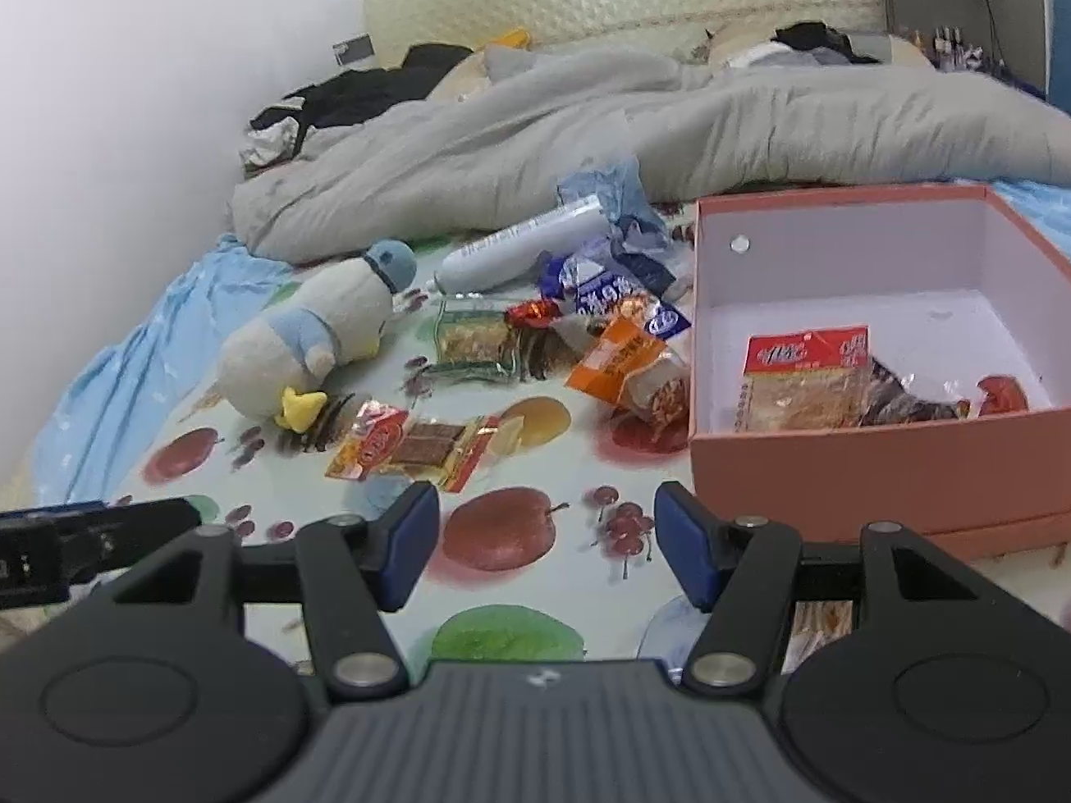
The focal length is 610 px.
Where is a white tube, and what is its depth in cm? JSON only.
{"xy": [521, 244], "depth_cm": 71.3}
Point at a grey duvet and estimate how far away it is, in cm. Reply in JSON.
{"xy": [620, 129], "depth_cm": 83.9}
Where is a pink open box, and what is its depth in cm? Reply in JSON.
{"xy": [907, 449], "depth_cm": 25.8}
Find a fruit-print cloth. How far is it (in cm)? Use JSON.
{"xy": [505, 630], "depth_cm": 34.3}
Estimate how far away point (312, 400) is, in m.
0.55
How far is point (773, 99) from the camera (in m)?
0.81
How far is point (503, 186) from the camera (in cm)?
86.4
